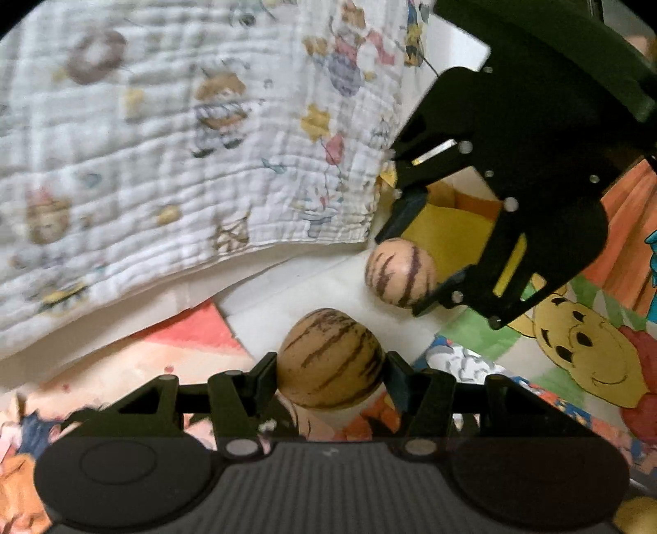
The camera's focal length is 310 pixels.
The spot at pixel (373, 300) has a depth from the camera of 29.2 cm.
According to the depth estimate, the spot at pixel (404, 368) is 12.8 cm from the camera.
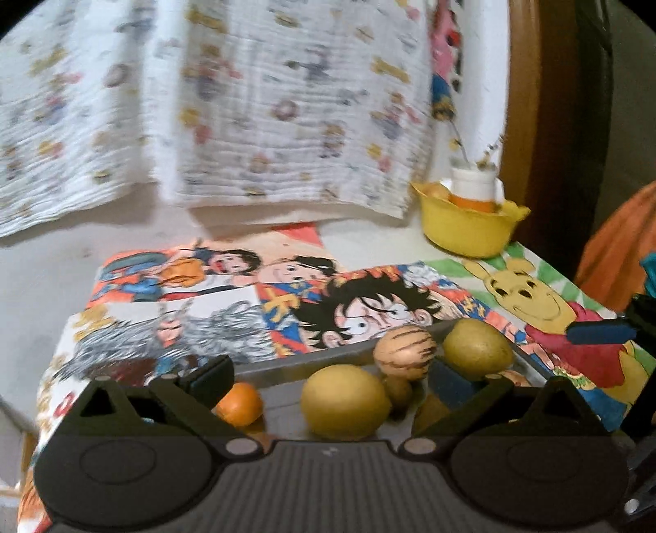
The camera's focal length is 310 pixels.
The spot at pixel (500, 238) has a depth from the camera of 45.9 cm.
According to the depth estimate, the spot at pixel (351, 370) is 20.7 cm from the camera.
